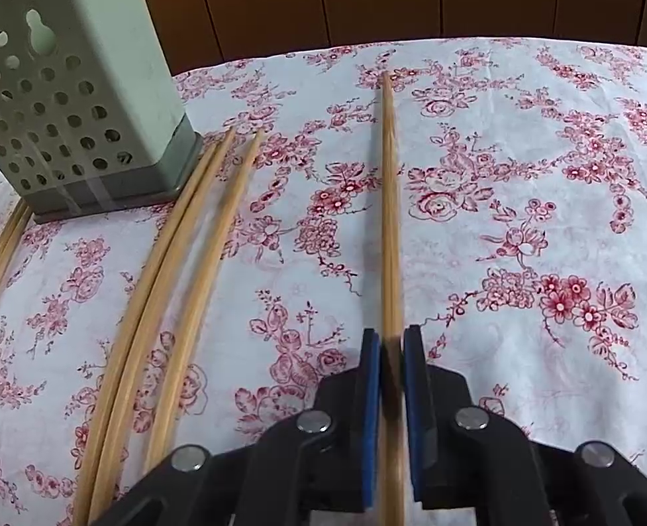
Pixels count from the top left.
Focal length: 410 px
What depth does the camera see the bamboo chopstick @ (390, 208) at in centimeters? Round it. Answer in a sentence.
The range from the camera to the bamboo chopstick @ (390, 208) is 17 centimeters.
Give me the difference in range between the point at (451, 29) and the point at (628, 146), the first being farther. Answer in centimeters. Round it. Answer in a sentence.
The additional distance from the camera to the point at (451, 29), beyond the point at (628, 146), is 97 centimeters.
Please tell me the depth of the point at (249, 26) as seen from the camera. Answer in centimeters. Round it. Answer in a sentence.
Seen from the camera, the point at (249, 26) lies at a depth of 116 centimeters.
Work out how far the point at (309, 137) is from the camera's viewpoint. Answer in centimeters. Round it. Answer in a sentence.
The estimated depth of the point at (309, 137) from the camera is 21 centimeters.
For the log: distance between the bamboo chopstick @ (390, 208) and the point at (249, 26) in centimeters? Round it. Answer in a sentence.
The distance from the bamboo chopstick @ (390, 208) to the point at (249, 26) is 127 centimeters.
How far away does the point at (546, 137) sit from the point where this was shot in centimeters? Round it. Answer in a sentence.
The camera's distance to the point at (546, 137) comes out to 18 centimeters.
whats closer to the camera the point at (401, 38) or the point at (395, 196)
Answer in a sentence.
In the depth comparison of the point at (401, 38) and the point at (395, 196), the closer one is the point at (395, 196).
Tell me how far it is between the point at (451, 29) and the point at (546, 137). Answer in centimeters. Round it. Reply in plain English.
Straight-line distance, the point at (451, 29) to the point at (546, 137): 123 centimeters.
